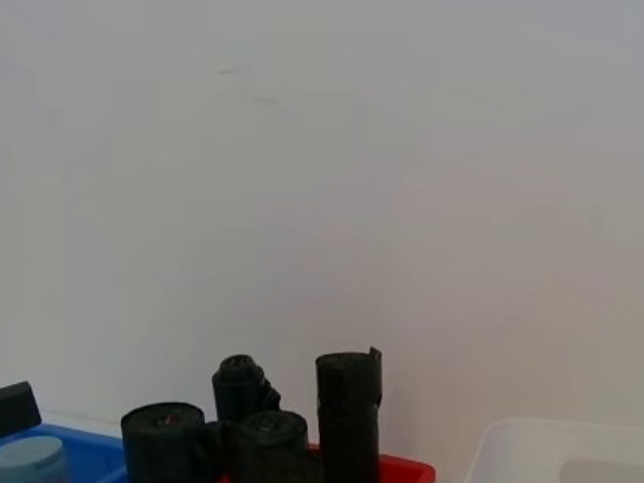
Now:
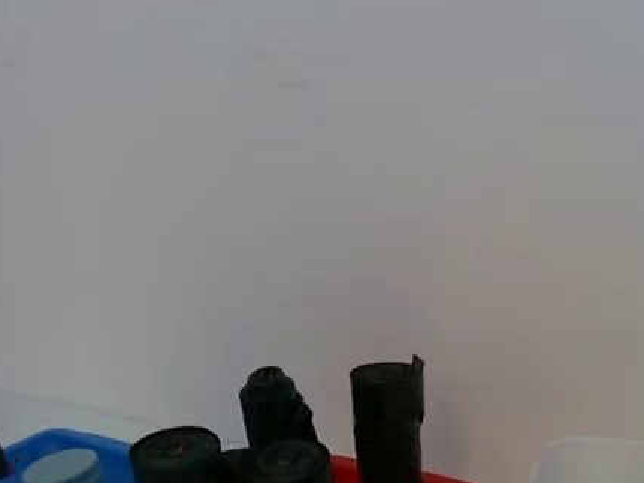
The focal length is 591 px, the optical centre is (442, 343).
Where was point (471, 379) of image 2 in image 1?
[421, 372]
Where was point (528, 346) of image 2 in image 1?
[472, 342]
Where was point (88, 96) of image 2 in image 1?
[54, 98]
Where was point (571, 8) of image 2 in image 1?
[514, 50]
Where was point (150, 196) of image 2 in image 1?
[114, 197]
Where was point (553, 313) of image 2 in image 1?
[495, 313]
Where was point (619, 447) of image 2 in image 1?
[552, 428]
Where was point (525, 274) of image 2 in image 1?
[471, 278]
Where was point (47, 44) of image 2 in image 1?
[12, 45]
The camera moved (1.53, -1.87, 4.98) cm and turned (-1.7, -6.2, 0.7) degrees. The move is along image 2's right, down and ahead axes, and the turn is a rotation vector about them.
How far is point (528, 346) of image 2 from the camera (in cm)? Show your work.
Same point in image 1: (472, 342)
Lens distortion: small
With the camera's turn undone = (472, 342) rotated by (1.7, 6.2, -0.7) degrees = (537, 324)
Parallax in y = 324 - 346 = -22 px
Pixels from centre = 324 - 343 = -19 px
Depth = (focal length · move down - pixels from centre · move ahead) / parallax = (591 · (-1.87) - (-19) · 4.98) / (-22) = (-1105.17 - (-94.62)) / (-22) = -1010.55 / (-22) = 45.9 cm
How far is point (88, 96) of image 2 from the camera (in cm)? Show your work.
Same point in image 1: (54, 98)
Lens distortion: small
With the camera's turn undone = (54, 98) rotated by (1.7, 6.2, -0.7) degrees = (133, 97)
Parallax in x = 133 - 88 = 45 px
Pixels from centre = 133 - 442 = -309 px
Depth = (focal length · move right - pixels from centre · move ahead) / parallax = (591 · 1.53 - (-309) · 4.98) / 45 = (904.23 - (-1538.82)) / 45 = 2443.05 / 45 = 54.3 cm
